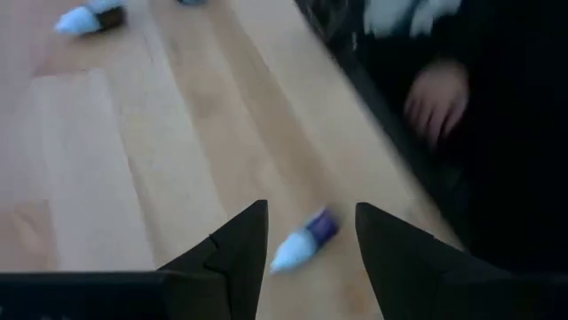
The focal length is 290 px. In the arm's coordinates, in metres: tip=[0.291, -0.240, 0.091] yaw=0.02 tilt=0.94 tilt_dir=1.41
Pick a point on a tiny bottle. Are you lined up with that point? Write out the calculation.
Tiny bottle: at (303, 240)
Going straight down, the gripper lands at: (276, 257)
Error right in the picture: about 0.015 m
Error up in the picture: about 0.009 m
Picture right, in the arm's axes = (cos(yaw), sin(yaw)) = (cos(0.02), sin(0.02)) = (1.000, 0.020)
Picture up, in the arm's axes = (-sin(yaw), cos(yaw)) = (-0.020, 1.000)
Move = error right * picture right + error up * picture up = 0.015 * (1.000, 0.020) + 0.009 * (-0.020, 1.000) = (0.015, 0.009) m
Goal = tip + move = (0.291, -0.240) + (0.015, 0.009) = (0.306, -0.231) m
Distance to move = sqrt(0.015^2 + 0.009^2) = 0.017 m
Lined up (within 0.02 m)? 0.017 < 0.02, so yes
